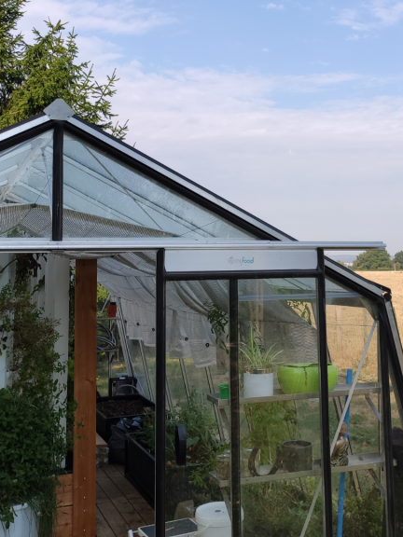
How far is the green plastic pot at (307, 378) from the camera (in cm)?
363.3
